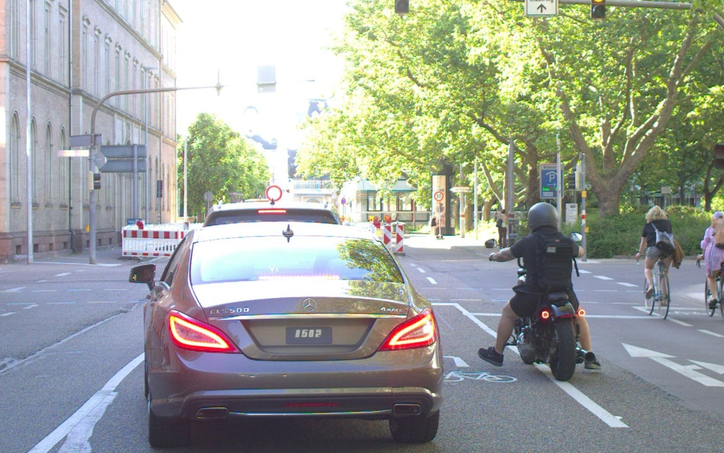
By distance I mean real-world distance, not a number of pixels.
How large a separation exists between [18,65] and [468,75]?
27197 mm

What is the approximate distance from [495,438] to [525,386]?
3.50 metres

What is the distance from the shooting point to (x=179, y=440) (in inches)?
407

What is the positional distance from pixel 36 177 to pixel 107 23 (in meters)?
14.6

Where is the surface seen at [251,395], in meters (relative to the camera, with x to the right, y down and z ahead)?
(-0.64, 0.97, 9.53)

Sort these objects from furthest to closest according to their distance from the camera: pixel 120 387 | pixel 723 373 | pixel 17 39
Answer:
1. pixel 17 39
2. pixel 723 373
3. pixel 120 387

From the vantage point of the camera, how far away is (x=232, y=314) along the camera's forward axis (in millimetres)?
9655

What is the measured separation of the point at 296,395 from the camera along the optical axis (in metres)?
9.58

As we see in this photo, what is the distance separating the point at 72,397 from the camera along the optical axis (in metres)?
13.8

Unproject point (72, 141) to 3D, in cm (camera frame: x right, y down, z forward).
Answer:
(-1008, -293, 5734)

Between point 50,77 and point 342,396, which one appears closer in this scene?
point 342,396

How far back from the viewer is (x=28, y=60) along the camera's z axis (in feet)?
159

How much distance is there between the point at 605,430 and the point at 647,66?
163ft

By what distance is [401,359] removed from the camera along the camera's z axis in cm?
969

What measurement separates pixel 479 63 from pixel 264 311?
6044 cm

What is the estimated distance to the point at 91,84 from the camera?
6061cm

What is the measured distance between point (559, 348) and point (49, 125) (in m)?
41.0

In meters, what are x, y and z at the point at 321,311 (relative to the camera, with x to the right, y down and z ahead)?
(-0.24, 0.49, 9.65)

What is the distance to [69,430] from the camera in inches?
460

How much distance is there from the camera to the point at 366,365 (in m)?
9.72

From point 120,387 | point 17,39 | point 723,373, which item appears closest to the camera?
point 120,387

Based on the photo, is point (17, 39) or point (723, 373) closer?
point (723, 373)
